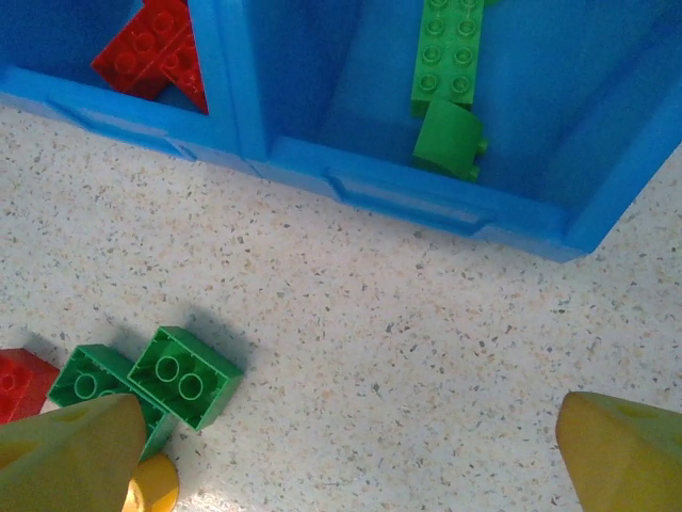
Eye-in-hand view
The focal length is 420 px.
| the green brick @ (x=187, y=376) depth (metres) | 0.21 |
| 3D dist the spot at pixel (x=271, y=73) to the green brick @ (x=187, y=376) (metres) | 0.15 |
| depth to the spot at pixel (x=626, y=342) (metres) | 0.20 |
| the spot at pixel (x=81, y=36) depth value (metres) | 0.25 |
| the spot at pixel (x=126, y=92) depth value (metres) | 0.24 |
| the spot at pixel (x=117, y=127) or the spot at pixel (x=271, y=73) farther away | spot at pixel (x=117, y=127) |
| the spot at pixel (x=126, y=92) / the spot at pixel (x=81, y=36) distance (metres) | 0.05 |
